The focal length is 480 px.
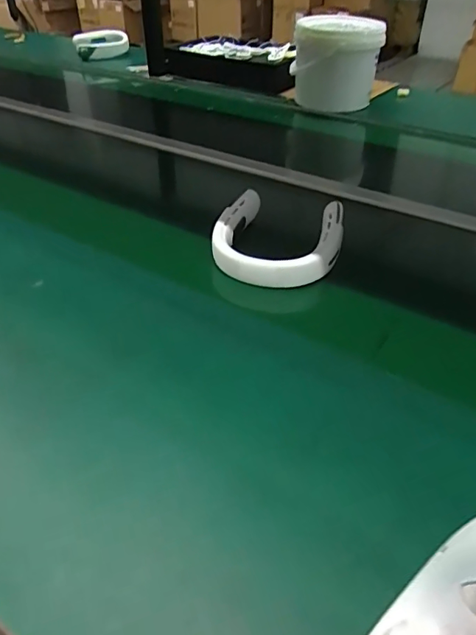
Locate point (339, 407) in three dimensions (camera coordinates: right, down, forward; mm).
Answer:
(107, 95, 505)

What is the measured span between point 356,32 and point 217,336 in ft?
3.40

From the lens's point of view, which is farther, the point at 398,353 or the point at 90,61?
the point at 90,61

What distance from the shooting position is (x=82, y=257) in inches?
27.27

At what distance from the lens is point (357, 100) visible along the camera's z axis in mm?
1351

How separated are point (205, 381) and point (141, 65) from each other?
60.93 inches

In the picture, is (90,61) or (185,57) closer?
(185,57)

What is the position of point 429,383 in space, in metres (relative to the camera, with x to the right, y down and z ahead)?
(0.210, 0.072, 0.525)

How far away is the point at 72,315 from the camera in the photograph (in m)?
0.61

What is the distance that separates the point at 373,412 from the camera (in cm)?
49.8

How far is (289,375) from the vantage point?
538 mm

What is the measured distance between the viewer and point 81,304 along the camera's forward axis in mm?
623

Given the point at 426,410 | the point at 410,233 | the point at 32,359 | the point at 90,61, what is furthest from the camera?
the point at 90,61

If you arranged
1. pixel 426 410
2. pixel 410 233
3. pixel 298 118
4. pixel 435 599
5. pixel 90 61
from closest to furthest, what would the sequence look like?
pixel 435 599
pixel 426 410
pixel 298 118
pixel 410 233
pixel 90 61

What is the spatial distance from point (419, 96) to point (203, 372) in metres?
1.32

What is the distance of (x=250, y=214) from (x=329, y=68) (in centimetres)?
71.7

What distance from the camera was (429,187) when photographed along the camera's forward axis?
4.314 ft

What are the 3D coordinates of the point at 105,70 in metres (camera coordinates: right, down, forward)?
(-0.517, -0.962, 1.863)

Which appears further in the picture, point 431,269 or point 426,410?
point 431,269

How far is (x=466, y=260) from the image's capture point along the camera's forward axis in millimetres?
1554

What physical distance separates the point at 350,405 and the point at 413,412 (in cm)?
6.3

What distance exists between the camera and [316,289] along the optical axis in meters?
0.68

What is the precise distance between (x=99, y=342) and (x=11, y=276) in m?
0.20
